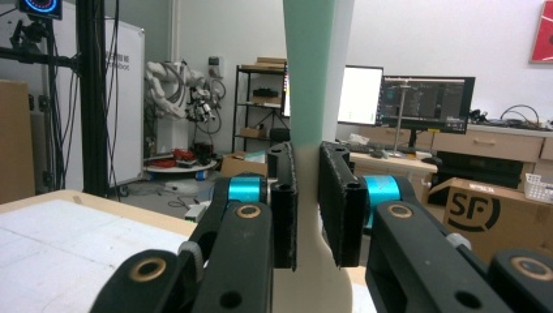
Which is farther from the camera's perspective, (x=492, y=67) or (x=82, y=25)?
(x=492, y=67)

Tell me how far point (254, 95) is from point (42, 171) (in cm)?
206.8

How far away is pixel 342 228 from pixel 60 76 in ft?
5.46

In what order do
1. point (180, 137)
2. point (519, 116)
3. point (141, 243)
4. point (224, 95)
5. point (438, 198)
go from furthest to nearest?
point (224, 95)
point (180, 137)
point (519, 116)
point (438, 198)
point (141, 243)

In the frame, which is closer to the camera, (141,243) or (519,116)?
(141,243)

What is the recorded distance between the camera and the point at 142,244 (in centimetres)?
47.7

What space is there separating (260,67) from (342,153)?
3096mm

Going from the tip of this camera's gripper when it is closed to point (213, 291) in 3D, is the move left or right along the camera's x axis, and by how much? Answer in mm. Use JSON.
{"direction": "left", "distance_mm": 19}

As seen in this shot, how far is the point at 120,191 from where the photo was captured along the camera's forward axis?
2.36m

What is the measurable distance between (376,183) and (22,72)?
2.40m

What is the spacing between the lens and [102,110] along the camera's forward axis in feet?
4.38

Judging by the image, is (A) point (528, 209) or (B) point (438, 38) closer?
(A) point (528, 209)

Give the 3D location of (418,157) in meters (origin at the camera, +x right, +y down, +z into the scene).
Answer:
(0.784, 0.007, 1.567)

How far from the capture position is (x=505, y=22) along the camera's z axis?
7.961ft

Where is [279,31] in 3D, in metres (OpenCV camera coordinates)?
(0.035, -1.359, 3.103)

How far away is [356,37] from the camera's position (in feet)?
9.27

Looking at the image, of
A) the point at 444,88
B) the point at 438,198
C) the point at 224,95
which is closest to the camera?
the point at 444,88

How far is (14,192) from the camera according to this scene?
163.9 cm

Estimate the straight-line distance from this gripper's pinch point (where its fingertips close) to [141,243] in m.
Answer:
0.46

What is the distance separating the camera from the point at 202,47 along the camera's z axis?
3.43 meters

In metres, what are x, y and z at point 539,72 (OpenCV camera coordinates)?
(2.222, -0.706, 2.386)

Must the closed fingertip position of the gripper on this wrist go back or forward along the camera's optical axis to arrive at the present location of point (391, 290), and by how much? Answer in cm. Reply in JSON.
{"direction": "back", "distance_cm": 4.5}

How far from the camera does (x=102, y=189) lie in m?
1.40

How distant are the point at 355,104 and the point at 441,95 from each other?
0.48 metres

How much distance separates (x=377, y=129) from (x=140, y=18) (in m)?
2.63

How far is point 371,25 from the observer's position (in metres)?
2.77

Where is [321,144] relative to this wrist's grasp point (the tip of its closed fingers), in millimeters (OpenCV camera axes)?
(7, -11, -12)
